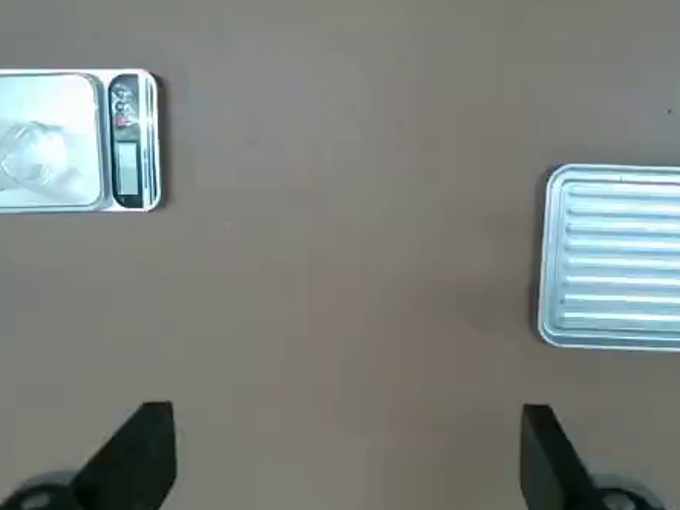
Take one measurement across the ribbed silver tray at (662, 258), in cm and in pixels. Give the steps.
Physical size ≈ 19.8 cm
Opposite edges: (660, 350), (667, 168)
Size in the image = √((667 - 660)² + (350 - 168)²) = 182 px
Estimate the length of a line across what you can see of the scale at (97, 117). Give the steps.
Physical size ≈ 14.7 cm
Opposite edges: (58, 69), (58, 210)
Size in the image = 210 - 69 = 141 px
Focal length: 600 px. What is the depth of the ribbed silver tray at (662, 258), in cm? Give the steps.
Depth = focal length · physical size / size in the image = 600 · 19.8 / 182 = 65.3 cm
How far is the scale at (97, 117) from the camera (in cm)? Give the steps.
Depth = focal length · physical size / size in the image = 600 · 14.7 / 141 = 62.6 cm
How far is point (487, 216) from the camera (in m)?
0.640
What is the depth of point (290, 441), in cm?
67.3
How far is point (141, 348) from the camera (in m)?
0.664
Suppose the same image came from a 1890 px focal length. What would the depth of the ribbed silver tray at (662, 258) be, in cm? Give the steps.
Depth = focal length · physical size / size in the image = 1890 · 19.8 / 182 = 205.6 cm
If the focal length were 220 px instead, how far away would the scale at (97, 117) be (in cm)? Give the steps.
Depth = focal length · physical size / size in the image = 220 · 14.7 / 141 = 22.9 cm
